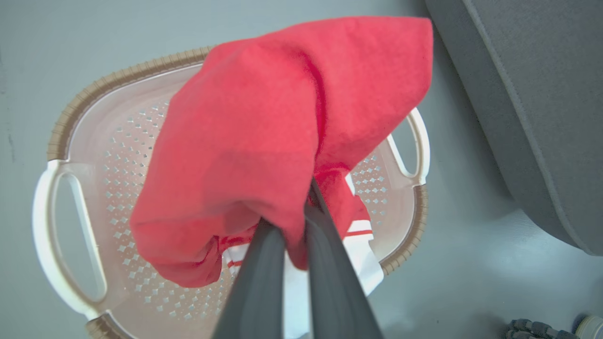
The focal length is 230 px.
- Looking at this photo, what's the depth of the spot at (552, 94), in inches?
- It's roughly 10.0 in from the lens.
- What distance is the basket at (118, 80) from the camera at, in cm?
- 17.9 cm, roughly.
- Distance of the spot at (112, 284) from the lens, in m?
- It's 0.187 m away.
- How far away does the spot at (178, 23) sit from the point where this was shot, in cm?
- About 35.9 cm.
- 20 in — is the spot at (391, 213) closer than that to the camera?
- Yes
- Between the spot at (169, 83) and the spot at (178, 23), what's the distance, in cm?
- Best guess: 23.2 cm.
